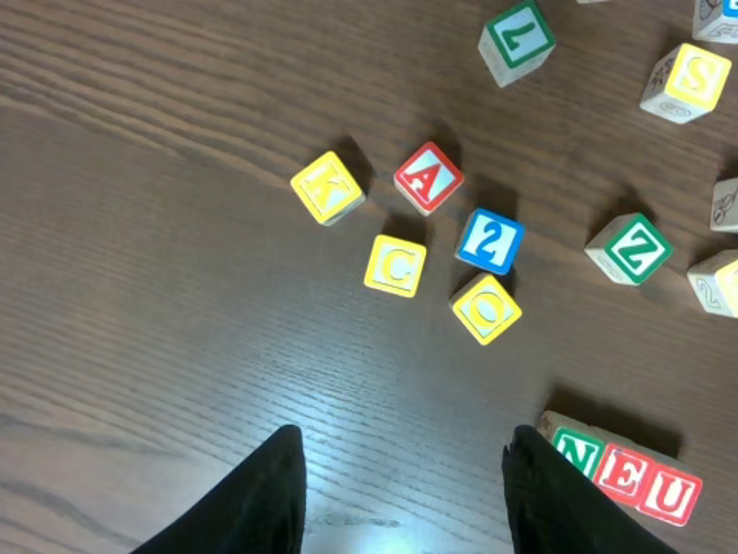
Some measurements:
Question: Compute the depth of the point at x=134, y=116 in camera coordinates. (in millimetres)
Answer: roughly 316 mm

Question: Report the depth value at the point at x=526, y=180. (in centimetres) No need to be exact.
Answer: roughly 30 cm

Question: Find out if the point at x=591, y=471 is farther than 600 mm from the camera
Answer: nope

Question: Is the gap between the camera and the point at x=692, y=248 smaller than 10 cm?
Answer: nope

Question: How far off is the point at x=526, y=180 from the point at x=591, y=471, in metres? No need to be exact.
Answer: roughly 0.17 m

